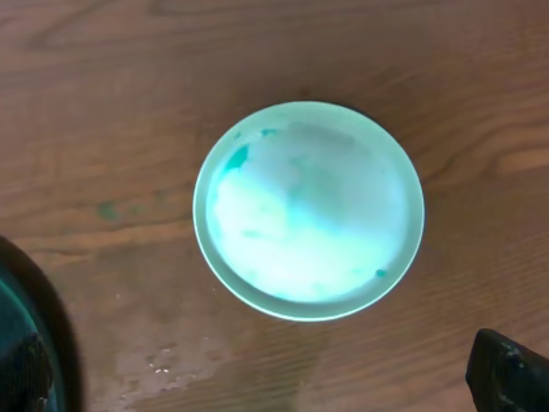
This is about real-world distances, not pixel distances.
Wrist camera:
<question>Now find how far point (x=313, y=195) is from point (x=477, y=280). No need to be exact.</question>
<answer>Roughly 15 centimeters.</answer>
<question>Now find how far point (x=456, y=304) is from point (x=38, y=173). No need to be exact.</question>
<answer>Roughly 39 centimeters.</answer>
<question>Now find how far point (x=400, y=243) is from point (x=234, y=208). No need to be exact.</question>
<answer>Roughly 14 centimeters.</answer>
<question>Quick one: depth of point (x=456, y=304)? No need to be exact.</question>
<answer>Roughly 35 centimeters.</answer>
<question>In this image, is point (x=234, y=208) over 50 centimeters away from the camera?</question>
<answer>No.</answer>
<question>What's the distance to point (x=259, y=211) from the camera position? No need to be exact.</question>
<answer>Roughly 36 centimeters.</answer>
